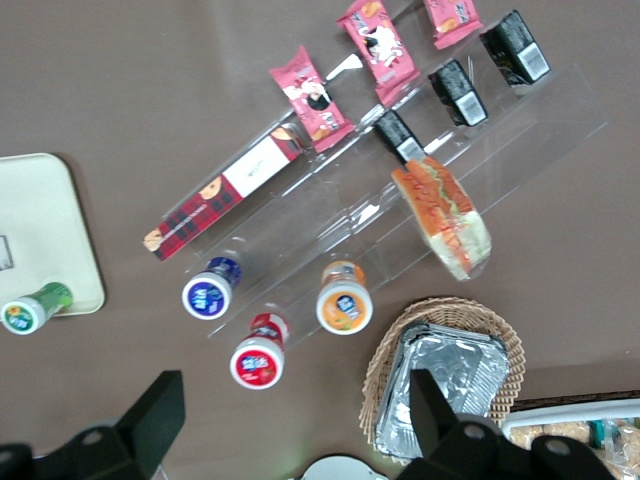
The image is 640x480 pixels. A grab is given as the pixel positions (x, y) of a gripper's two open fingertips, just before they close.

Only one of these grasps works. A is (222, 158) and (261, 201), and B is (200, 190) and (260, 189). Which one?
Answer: A

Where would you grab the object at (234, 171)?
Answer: [[210, 174], [240, 211]]

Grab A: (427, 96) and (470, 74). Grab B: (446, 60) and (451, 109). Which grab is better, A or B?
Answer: A

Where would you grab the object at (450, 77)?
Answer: [[425, 96], [488, 107]]

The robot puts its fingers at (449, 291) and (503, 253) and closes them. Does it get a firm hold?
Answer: No

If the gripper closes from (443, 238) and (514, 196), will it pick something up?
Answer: No

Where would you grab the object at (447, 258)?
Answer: [[425, 259], [493, 220]]

